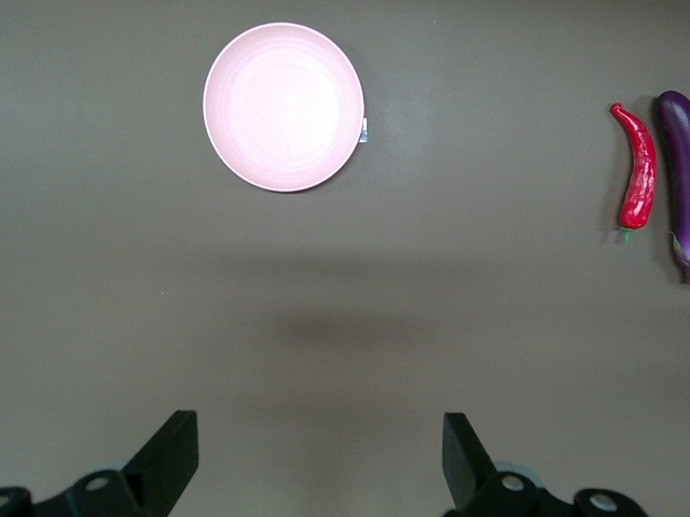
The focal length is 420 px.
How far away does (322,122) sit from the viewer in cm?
53.1

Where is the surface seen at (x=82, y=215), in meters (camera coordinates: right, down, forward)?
(-0.365, -0.065, 0.569)

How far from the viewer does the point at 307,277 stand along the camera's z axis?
0.578 metres

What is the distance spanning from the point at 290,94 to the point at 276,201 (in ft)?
0.452

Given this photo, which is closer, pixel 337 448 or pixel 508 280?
pixel 508 280

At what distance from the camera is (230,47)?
0.504 metres

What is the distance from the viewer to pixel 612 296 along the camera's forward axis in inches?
22.54

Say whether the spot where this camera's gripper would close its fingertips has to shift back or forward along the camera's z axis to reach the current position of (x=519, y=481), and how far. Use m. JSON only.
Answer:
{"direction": "back", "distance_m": 0.062}

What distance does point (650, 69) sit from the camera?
515mm

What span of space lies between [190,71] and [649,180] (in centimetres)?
59.7

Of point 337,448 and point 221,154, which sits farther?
point 337,448

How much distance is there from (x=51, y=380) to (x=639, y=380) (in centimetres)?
86.4

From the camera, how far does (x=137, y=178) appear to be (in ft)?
1.828

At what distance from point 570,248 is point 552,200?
70 millimetres

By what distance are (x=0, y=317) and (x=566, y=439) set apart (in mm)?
850

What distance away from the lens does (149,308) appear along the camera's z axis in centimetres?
59.3

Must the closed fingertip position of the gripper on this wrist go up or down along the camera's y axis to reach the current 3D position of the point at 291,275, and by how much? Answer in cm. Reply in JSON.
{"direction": "up", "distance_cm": 4.6}

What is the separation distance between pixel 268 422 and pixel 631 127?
2.084ft

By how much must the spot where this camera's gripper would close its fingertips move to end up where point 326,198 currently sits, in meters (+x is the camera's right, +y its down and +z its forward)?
(-0.019, -0.148, 0.391)

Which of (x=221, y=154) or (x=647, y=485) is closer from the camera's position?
(x=221, y=154)

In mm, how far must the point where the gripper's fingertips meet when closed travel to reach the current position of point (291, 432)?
505

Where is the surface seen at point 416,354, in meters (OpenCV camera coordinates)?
(0.097, 0.131, 0.596)

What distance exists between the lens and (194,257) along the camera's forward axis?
0.576m

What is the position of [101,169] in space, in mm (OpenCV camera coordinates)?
(-331, -126, 556)

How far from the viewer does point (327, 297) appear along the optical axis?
0.583 meters
